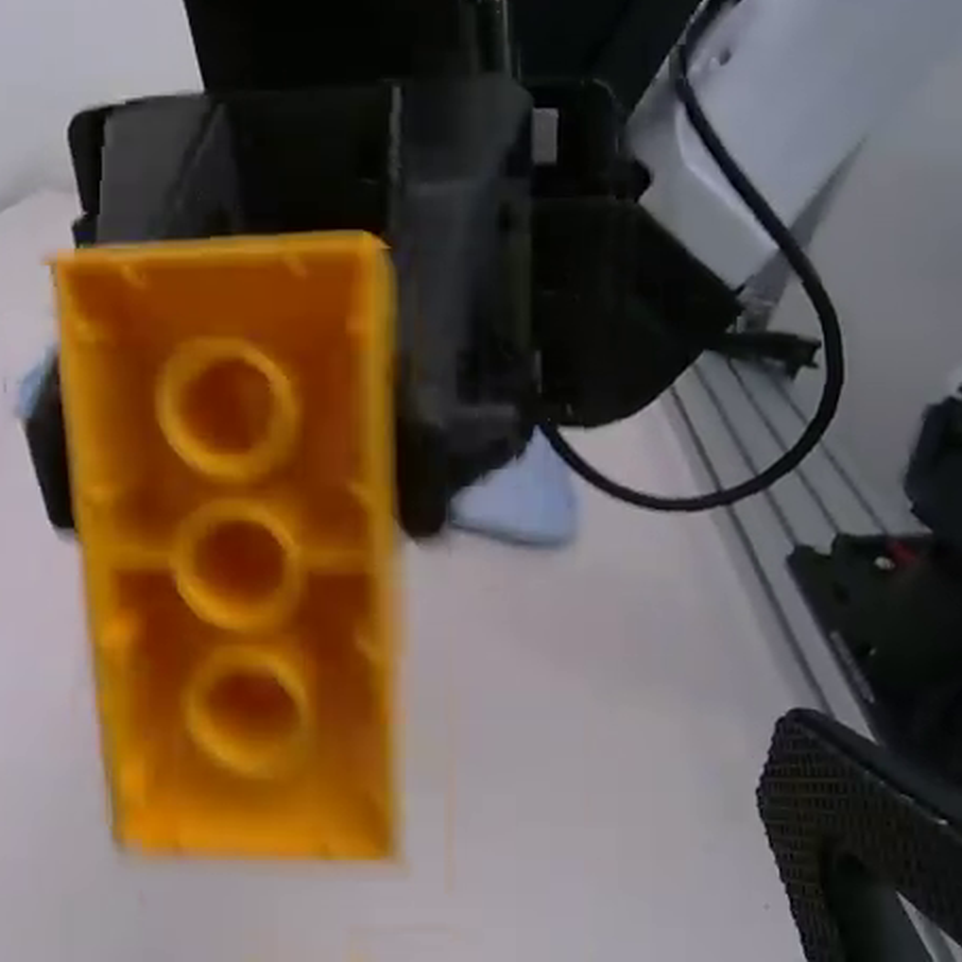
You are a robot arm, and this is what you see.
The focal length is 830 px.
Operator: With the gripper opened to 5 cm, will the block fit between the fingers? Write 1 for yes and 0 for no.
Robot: 1
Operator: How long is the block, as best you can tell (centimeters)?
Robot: 5.7
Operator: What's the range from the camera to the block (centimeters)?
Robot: 7.8
